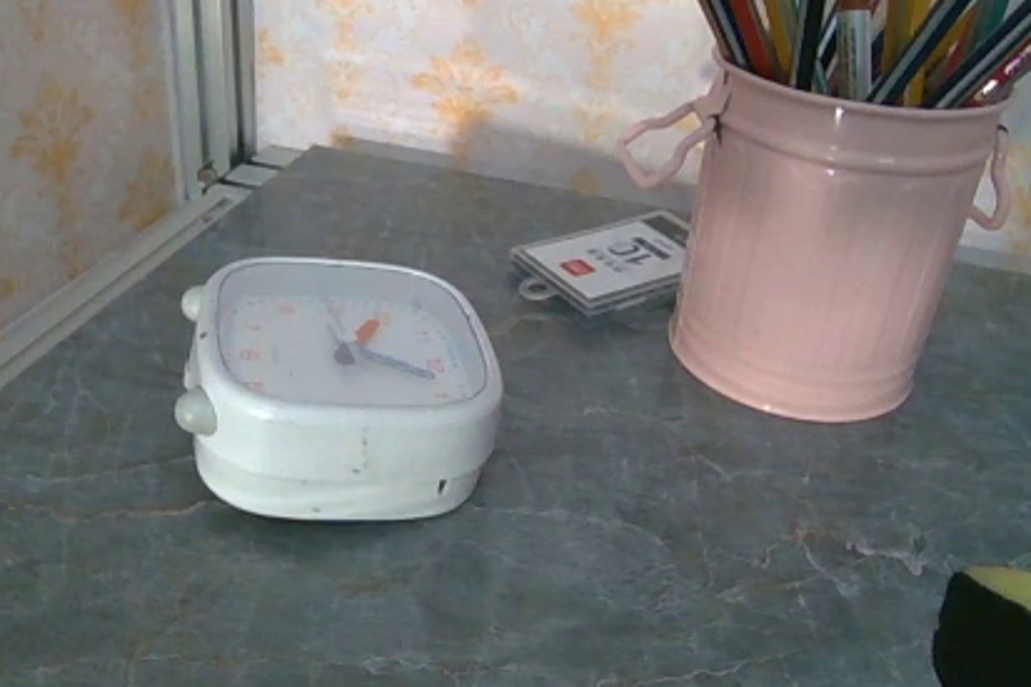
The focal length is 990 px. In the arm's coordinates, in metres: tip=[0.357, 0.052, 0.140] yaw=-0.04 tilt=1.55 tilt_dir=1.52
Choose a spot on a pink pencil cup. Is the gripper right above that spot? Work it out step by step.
Pink pencil cup: pixel (822, 248)
Where the gripper would land: below the picture
Gap right in the picture: about 0.124 m
Gap up in the picture: about 0.216 m
Picture right, in the arm's axes = (cos(yaw), sin(yaw)) = (cos(-0.04), sin(-0.04)) = (0.999, -0.040)
Picture up, in the arm's axes = (-sin(yaw), cos(yaw)) = (0.040, 0.999)
Move = gap right * picture right + gap up * picture up = 0.124 * (0.999, -0.040) + 0.216 * (0.040, 0.999) = (0.133, 0.211) m
New position = tip + move = (0.357, 0.052) + (0.133, 0.211) = (0.490, 0.263) m
Length of the move = sqrt(0.133^2 + 0.211^2) = 0.249 m
Lined up (within 0.02 m)? 0.249 >= 0.02, so no
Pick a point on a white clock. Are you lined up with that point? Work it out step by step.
White clock: pixel (340, 385)
Where the gripper would land: below the picture
Gap right in the picture: about -0.025 m
Gap up in the picture: about 0.168 m
Picture right, in the arm's axes = (cos(yaw), sin(yaw)) = (cos(-0.04), sin(-0.04)) = (0.999, -0.040)
Picture up, in the arm's axes = (-sin(yaw), cos(yaw)) = (0.040, 0.999)
Move = gap right * picture right + gap up * picture up = -0.025 * (0.999, -0.040) + 0.168 * (0.040, 0.999) = (-0.018, 0.169) m
New position = tip + move = (0.357, 0.052) + (-0.018, 0.169) = (0.339, 0.221) m
Length of the move = sqrt((-0.018)^2 + 0.169^2) = 0.170 m
Lined up (within 0.02 m)? 0.170 >= 0.02, so no
